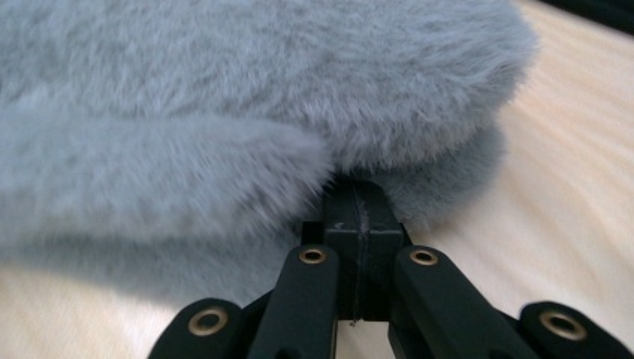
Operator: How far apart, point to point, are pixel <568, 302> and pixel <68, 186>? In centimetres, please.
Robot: 15cm
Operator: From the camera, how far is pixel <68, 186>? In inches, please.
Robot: 3in
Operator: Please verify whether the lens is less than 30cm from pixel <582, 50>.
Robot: Yes
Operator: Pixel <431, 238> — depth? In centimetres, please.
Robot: 11cm
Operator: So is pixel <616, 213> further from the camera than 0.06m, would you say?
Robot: Yes
